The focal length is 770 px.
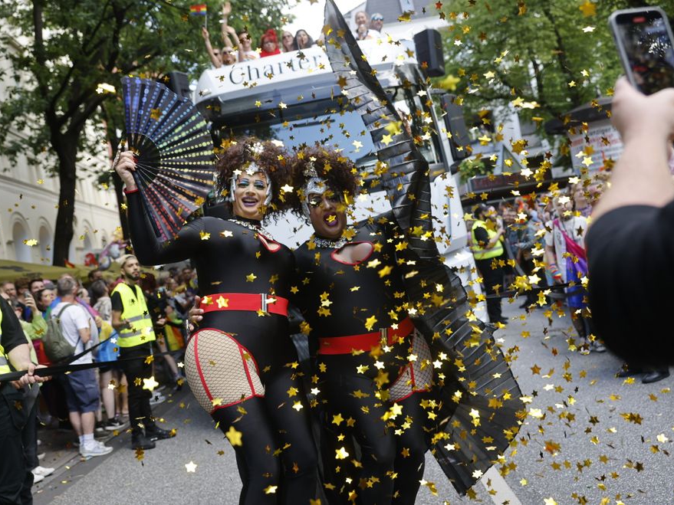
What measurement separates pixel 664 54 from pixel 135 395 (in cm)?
695

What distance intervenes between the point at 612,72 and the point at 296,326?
89.7 feet

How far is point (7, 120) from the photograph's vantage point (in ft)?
59.3

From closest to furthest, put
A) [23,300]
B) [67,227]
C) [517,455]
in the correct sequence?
[517,455] < [23,300] < [67,227]

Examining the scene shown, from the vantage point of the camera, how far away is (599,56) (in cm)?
2782

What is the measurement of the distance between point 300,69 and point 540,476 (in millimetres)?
4487

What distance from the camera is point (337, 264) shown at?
3.79 m

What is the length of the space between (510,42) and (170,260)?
2746cm

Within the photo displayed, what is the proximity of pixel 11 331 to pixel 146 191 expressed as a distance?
1.79 m

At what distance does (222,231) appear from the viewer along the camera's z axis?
3703 millimetres

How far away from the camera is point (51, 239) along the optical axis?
28786 millimetres

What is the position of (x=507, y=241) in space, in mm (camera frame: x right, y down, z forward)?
(3306, -222, 14794)

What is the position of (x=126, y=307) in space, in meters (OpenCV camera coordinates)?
(-2.22, 0.58, 8.13)

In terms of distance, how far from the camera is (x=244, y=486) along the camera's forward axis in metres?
3.40

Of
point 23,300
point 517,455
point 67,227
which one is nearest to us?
point 517,455

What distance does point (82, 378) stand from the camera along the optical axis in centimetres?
790

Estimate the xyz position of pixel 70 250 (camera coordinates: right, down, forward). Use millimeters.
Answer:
(-10921, -94, 31601)

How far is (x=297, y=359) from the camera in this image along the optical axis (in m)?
3.73

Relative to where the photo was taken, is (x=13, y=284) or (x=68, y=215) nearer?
(x=13, y=284)

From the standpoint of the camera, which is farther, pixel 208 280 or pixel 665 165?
pixel 208 280

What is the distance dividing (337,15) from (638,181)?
2.27 meters

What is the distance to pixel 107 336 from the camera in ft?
28.3
